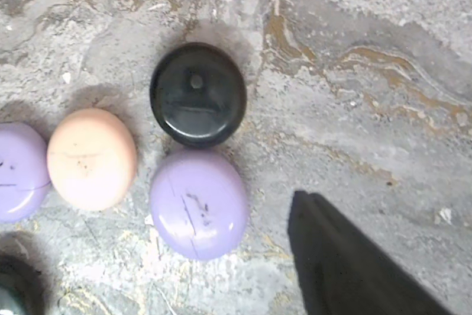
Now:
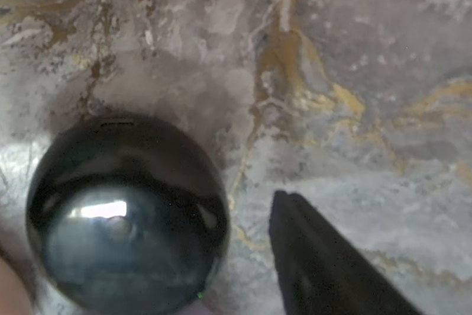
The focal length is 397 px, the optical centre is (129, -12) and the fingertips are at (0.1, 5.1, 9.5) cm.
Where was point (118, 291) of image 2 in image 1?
[192, 117]
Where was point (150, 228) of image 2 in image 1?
[211, 85]
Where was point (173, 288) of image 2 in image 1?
[219, 119]
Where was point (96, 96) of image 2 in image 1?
[187, 39]
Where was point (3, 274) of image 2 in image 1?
[127, 137]
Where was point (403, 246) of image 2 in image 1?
[340, 143]
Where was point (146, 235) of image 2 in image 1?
[209, 88]
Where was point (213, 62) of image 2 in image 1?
[243, 27]
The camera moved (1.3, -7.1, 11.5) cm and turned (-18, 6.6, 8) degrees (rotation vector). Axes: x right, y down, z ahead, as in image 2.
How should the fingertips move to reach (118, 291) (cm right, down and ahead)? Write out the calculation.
Match in image 1: (192, 117)
Lens distortion: small
Without the rotation = (192, 117) rotated by (18, -6.6, -8) degrees = (152, -19)
Shift in y = -19 - 291 = -310 px
Pixels from centre = -19 - (-12) = -7 px
Depth = (focal length * move down - pixels from centre * move ahead) / shift = (397 * (-7.1) - (-7) * 11.5) / (-310) = (-2818.7 - (-80.5)) / (-310) = -2738.2 / (-310) = 8.8 cm
Right of the camera ≈ -0.2 cm
Down from the camera ≈ 6.3 cm
From the fingertips = (right, down, depth) - fingertips = (-0.2, 6.3, 8.8) - (0.1, 5.1, 9.5) = (-0.3, 1.2, -0.7) cm
Between the fingers? yes
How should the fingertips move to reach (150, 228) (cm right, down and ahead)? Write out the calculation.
Match in image 1: (211, 85)
Lens distortion: small
Without the rotation = (211, 85) rotated by (18, -6.6, -8) degrees = (166, -51)
Shift in y = -51 - 228 = -279 px
Pixels from centre = -51 - (-12) = -39 px
Depth = (focal length * move down - pixels from centre * move ahead) / shift = (397 * (-7.1) - (-39) * 11.5) / (-279) = (-2818.7 - (-448.5)) / (-279) = -2370.2 / (-279) = 8.5 cm
Right of the camera ≈ 0.5 cm
Down from the camera ≈ 4.8 cm
From the fingertips = (right, down, depth) - fingertips = (0.5, 4.8, 8.5) - (0.1, 5.1, 9.5) = (0.4, -0.3, -1.0) cm
Between the fingers? yes
